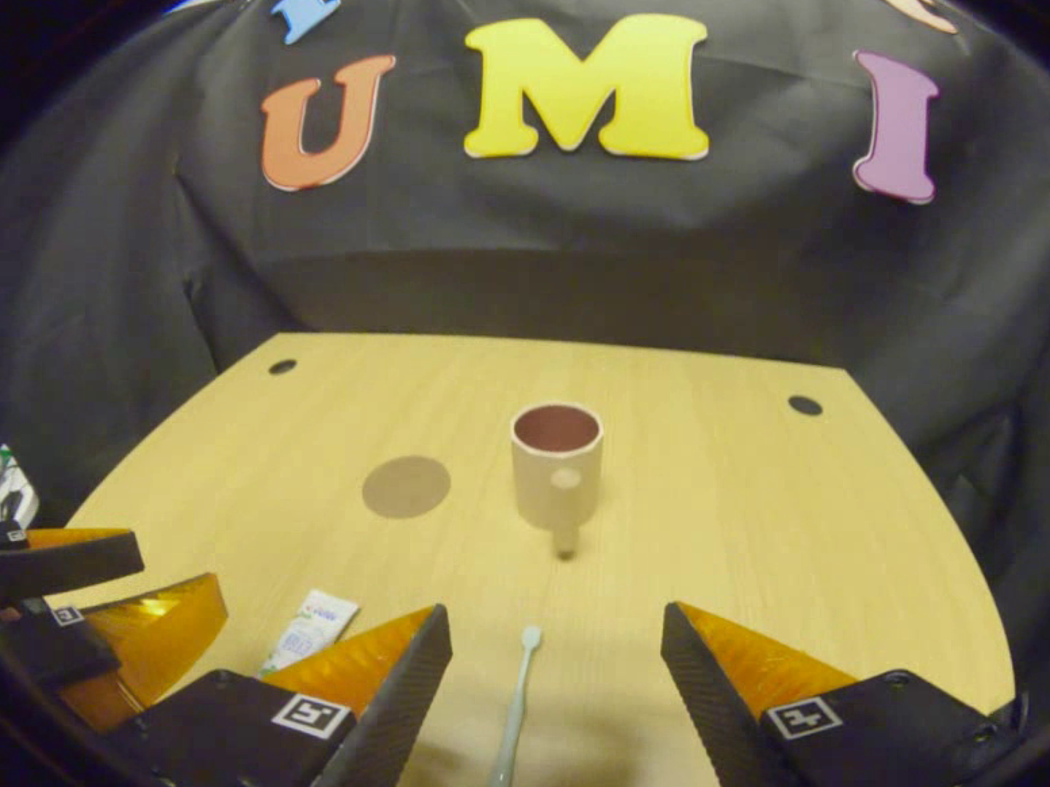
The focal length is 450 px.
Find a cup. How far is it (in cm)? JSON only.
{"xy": [558, 430], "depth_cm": 37.3}
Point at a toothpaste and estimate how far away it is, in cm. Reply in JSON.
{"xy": [324, 613], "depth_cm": 28.2}
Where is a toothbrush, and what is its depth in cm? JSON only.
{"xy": [535, 633], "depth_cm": 28.2}
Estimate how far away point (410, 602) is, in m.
0.306
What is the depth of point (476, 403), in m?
0.533
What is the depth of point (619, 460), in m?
0.442
